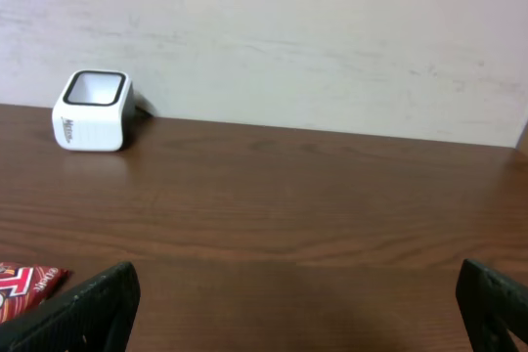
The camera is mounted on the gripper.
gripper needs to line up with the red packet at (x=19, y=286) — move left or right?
Left.
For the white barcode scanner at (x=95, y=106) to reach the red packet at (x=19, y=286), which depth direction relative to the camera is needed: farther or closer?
Closer.
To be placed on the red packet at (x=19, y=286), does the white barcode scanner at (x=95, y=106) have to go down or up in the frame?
Down.
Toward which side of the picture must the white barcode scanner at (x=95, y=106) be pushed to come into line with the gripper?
Right.
